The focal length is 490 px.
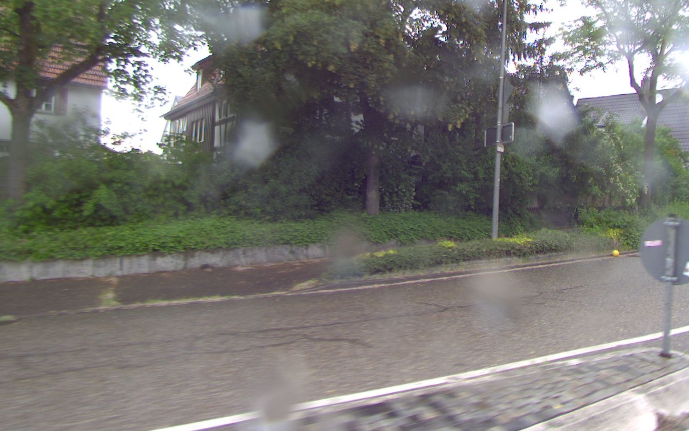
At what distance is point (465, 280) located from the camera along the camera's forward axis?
1098 centimetres

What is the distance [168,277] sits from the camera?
10.6 m

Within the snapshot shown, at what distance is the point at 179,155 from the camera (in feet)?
40.1

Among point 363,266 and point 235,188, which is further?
point 235,188

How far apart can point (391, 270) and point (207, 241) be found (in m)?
4.17

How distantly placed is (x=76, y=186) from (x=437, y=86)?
8.61 m

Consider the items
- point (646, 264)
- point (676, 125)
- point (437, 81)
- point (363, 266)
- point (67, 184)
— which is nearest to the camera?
point (646, 264)

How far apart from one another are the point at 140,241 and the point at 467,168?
32.7 feet

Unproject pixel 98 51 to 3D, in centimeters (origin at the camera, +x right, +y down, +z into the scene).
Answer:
(-538, -346, 1135)

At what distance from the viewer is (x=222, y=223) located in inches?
460

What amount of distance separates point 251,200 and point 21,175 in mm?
4621

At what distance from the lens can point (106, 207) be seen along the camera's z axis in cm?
1152

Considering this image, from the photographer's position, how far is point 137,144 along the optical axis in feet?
40.9

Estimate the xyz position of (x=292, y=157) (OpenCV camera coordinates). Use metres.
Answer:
(-1.23, -1.36, 12.14)

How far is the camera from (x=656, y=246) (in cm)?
435

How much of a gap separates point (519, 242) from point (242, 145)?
7134mm

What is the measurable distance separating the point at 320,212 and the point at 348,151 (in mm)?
2123

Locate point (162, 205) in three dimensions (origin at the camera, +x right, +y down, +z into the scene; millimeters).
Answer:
(-4200, -238, 12036)

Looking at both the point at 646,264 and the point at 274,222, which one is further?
the point at 274,222

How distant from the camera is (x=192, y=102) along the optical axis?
2136 centimetres

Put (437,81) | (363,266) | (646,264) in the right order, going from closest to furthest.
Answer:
(646,264) → (363,266) → (437,81)

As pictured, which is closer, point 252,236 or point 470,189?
point 252,236

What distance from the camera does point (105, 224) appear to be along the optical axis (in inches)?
440
